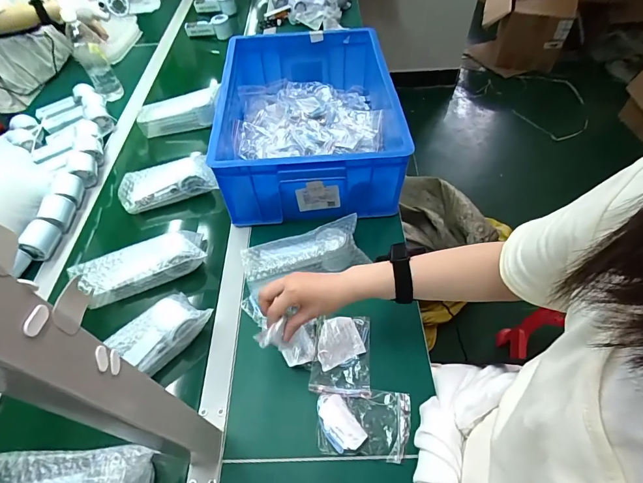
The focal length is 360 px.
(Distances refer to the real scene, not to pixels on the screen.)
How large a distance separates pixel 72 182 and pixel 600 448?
89.7cm

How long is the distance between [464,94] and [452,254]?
196.0cm

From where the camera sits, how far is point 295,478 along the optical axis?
465mm

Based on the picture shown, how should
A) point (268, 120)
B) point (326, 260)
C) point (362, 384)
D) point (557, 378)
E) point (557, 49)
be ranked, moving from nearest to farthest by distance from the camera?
point (557, 378) → point (362, 384) → point (326, 260) → point (268, 120) → point (557, 49)

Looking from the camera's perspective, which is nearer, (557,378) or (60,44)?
(557,378)

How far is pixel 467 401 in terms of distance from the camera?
40.2 cm

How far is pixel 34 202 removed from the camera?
27.60 inches

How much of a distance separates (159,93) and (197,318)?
1442 millimetres

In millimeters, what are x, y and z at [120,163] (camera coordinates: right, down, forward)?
(-633, -246, 1149)

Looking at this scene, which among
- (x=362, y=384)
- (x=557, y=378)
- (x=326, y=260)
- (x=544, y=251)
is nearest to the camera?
(x=557, y=378)

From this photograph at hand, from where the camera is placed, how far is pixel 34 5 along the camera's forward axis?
89.0 cm

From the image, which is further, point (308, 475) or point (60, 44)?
point (60, 44)

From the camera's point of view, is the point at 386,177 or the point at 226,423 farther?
the point at 386,177

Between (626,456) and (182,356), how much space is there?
1.856ft

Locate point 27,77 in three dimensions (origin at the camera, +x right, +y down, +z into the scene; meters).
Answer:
(-0.823, -0.459, 1.018)

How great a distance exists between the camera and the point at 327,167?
60.1cm

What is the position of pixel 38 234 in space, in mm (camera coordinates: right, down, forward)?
(-518, -13, 665)

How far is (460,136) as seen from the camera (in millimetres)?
1920

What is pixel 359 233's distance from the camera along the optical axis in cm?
68.7

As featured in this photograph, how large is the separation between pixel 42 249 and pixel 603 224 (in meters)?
0.82

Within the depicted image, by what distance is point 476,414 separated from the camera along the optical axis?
0.40m

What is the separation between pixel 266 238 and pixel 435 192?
88.3 centimetres

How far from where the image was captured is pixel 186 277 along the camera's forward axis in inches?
26.70
